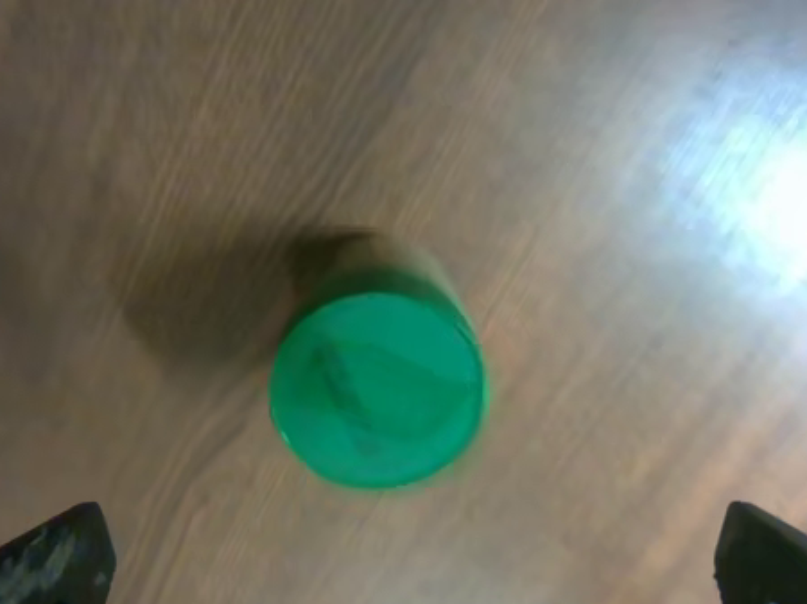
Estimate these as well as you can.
[INFO] jaw tip to the upright green-lidded jar at [375, 393] distance: 0.079 meters
